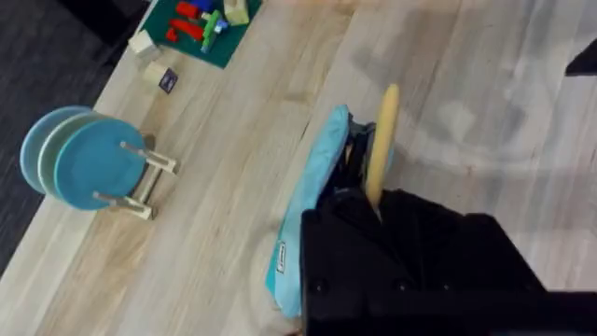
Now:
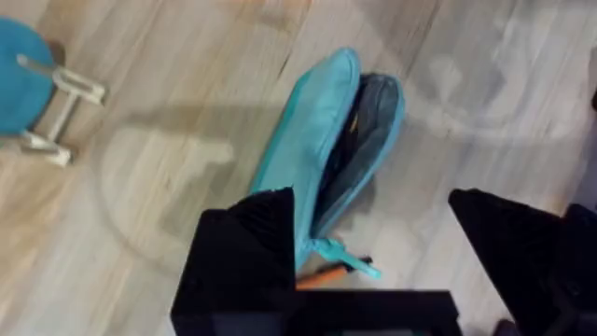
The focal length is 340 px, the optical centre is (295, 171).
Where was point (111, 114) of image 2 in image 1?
[180, 180]
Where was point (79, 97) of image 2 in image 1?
[161, 170]
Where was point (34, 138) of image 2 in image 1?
[130, 201]
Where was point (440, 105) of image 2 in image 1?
[455, 144]
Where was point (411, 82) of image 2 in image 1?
[422, 128]
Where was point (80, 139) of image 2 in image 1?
[160, 200]
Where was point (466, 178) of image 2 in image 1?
[499, 212]
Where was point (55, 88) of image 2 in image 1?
[147, 165]
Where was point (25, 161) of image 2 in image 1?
[126, 218]
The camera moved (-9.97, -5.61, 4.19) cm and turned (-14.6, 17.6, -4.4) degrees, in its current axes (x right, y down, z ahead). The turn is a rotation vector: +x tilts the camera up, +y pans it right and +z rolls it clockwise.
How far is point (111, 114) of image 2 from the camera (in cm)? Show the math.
Same point in image 1: (180, 180)
Lens distortion: small
Corrected for the turn = (180, 180) rotated by (14.6, -17.6, 4.4) degrees = (42, 69)
Disparity in x = 42 - 111 = -69 px
Pixels from centre = 42 - 295 = -253 px
Depth = (focal length * move right - pixels from centre * move ahead) / disparity = (340 * (-9.97) - (-253) * 4.19) / (-69) = (-3389.8 - (-1060.07)) / (-69) = -2329.73 / (-69) = 33.8 cm
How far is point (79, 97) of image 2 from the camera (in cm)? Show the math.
Same point in image 1: (161, 170)
Lens distortion: small
Corrected for the turn = (161, 170) rotated by (14.6, -17.6, 4.4) degrees = (13, 53)
Disparity in x = 13 - 79 = -66 px
Pixels from centre = 13 - 295 = -282 px
Depth = (focal length * move right - pixels from centre * move ahead) / disparity = (340 * (-9.97) - (-282) * 4.19) / (-66) = (-3389.8 - (-1181.58)) / (-66) = -2208.22 / (-66) = 33.5 cm
